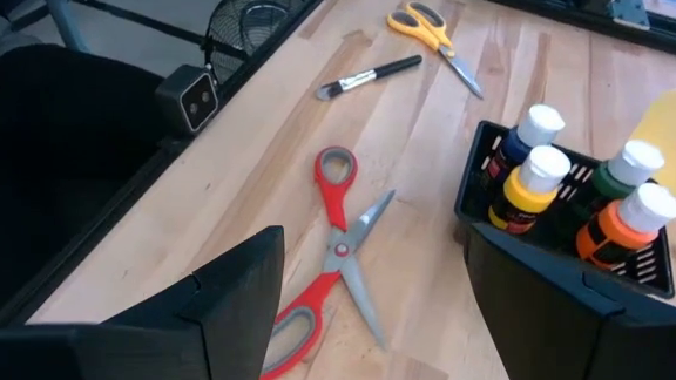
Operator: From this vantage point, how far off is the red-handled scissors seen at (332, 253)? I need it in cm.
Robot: 30.0
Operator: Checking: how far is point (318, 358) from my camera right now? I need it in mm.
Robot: 259
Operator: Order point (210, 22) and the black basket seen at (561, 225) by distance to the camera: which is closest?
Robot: black basket seen at (561, 225)
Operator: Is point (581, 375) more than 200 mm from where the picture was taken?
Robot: no
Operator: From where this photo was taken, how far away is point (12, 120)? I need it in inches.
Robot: 22.9
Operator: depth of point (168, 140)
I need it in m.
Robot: 0.352
